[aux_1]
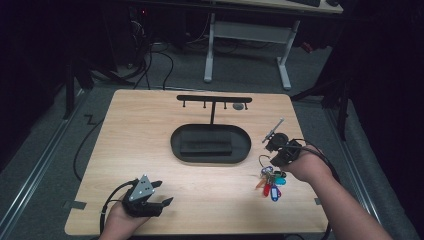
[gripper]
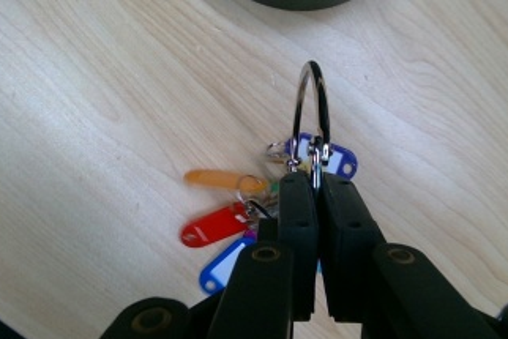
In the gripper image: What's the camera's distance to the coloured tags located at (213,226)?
I'd estimate 20.6 cm.

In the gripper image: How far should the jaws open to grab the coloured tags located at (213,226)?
roughly 1.7 cm

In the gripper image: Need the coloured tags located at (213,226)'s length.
Roughly 4.2 cm.

